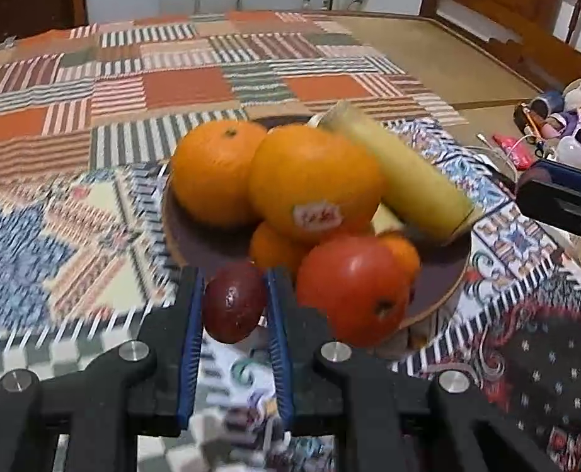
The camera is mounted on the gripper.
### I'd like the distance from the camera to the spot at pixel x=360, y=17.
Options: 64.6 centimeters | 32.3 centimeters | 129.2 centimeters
129.2 centimeters

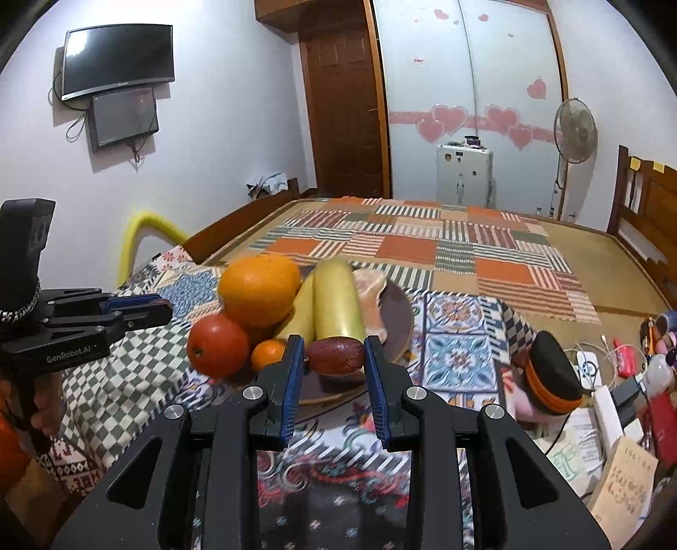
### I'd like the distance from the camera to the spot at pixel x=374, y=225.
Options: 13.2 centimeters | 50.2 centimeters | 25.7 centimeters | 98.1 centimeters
98.1 centimeters

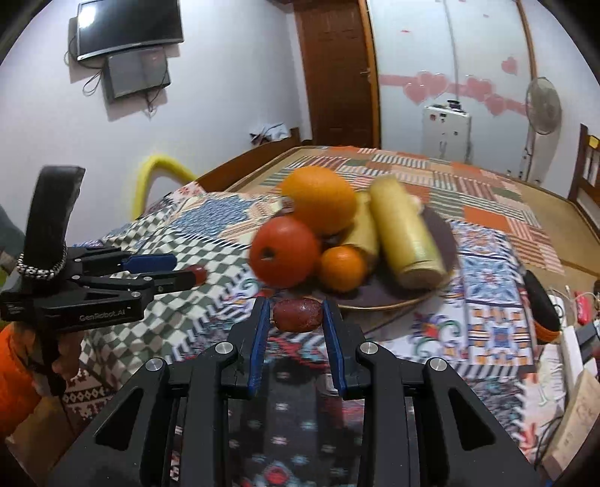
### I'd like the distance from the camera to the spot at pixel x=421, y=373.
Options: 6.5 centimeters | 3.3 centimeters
6.5 centimeters

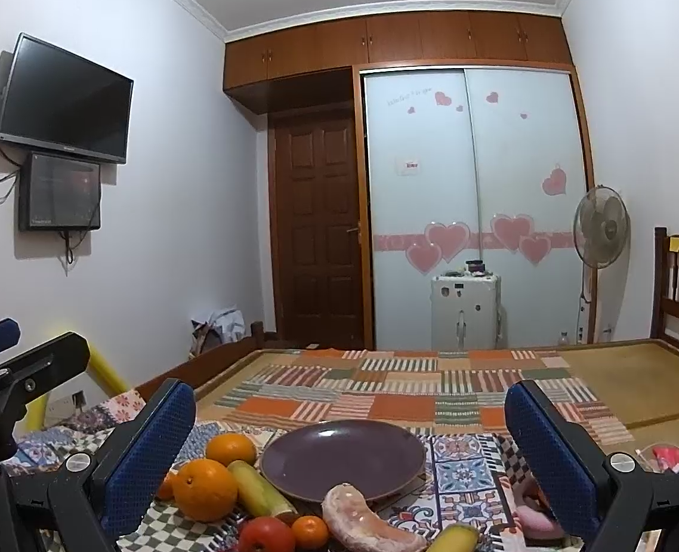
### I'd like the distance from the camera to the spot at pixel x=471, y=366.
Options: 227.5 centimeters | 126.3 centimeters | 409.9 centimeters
126.3 centimeters

